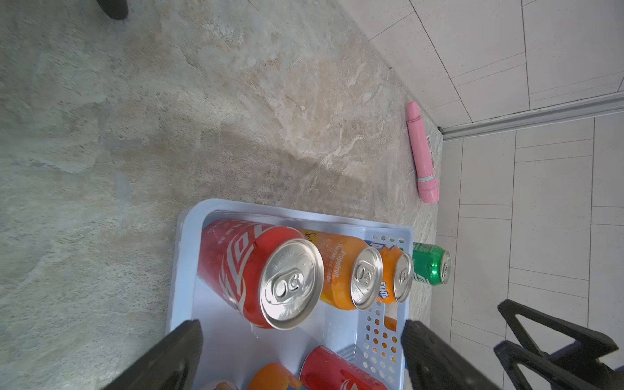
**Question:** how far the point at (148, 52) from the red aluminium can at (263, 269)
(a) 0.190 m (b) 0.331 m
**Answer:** a

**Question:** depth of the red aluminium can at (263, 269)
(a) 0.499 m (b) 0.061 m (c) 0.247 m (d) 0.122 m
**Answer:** d

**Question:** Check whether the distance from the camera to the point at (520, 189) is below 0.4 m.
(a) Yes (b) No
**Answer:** b

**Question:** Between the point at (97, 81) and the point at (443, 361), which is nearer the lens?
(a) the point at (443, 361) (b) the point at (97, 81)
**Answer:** a

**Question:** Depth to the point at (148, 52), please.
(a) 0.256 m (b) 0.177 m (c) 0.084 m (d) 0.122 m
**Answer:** b

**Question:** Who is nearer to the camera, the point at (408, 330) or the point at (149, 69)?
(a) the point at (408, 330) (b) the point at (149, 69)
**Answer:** a

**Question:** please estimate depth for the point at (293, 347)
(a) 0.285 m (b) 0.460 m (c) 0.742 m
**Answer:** a

